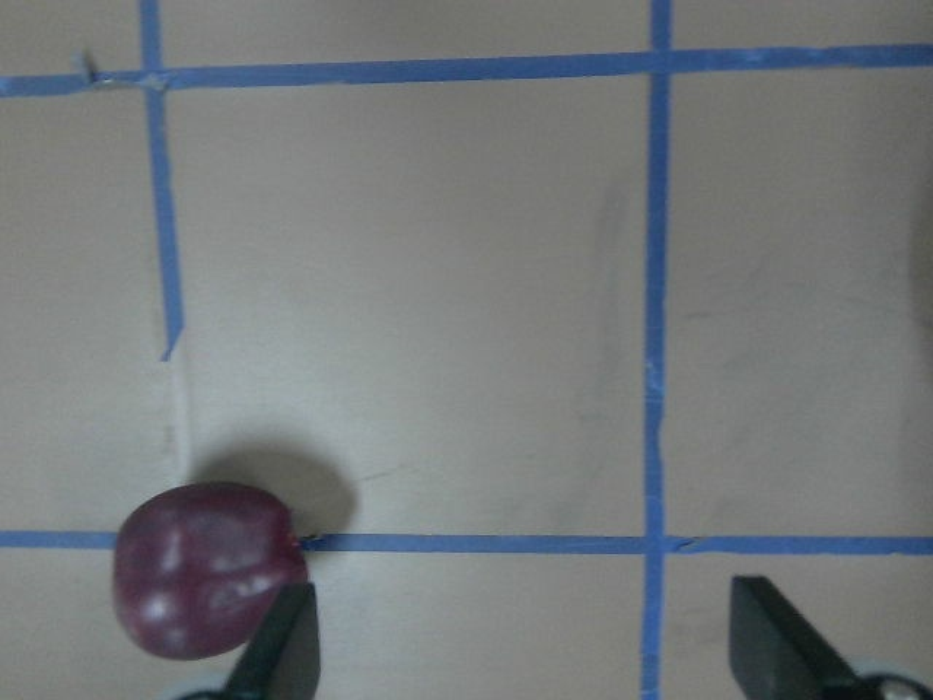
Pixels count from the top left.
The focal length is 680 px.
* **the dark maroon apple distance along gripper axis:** 0.142 m
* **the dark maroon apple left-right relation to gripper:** left
